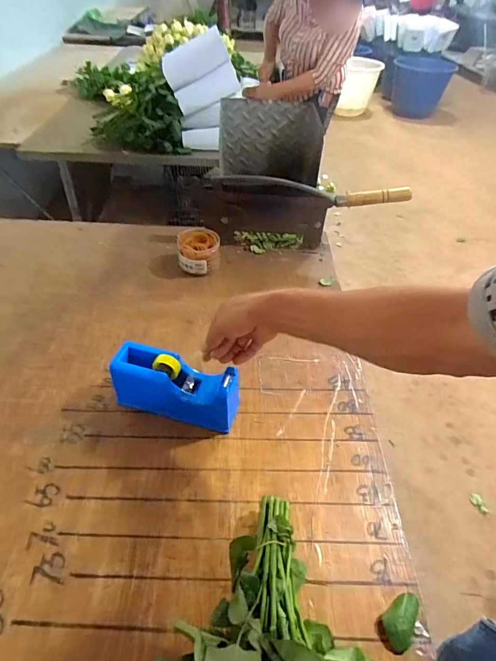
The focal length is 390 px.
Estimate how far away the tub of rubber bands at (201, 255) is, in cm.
91.5
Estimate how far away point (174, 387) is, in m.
0.593
